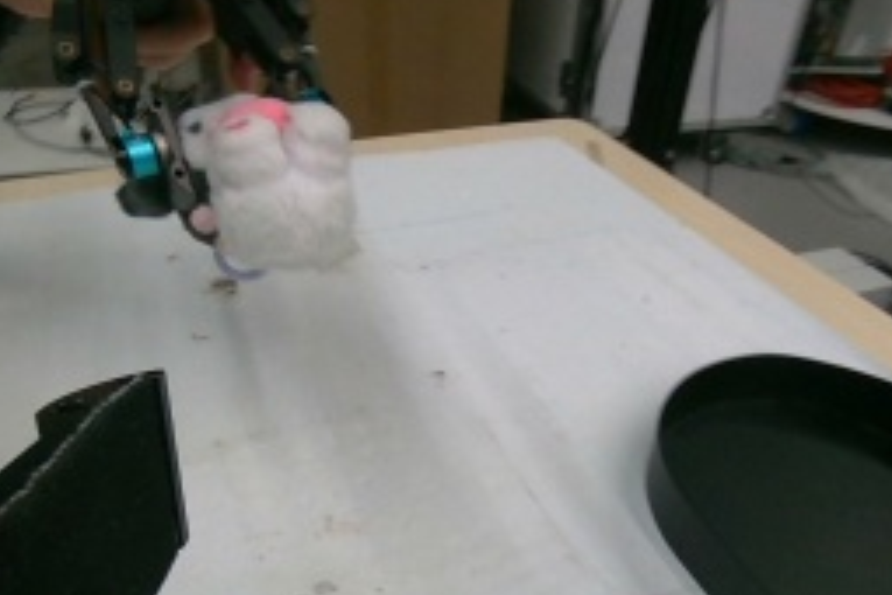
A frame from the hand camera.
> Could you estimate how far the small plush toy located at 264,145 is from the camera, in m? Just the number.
0.235
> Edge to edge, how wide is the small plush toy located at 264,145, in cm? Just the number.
4.3
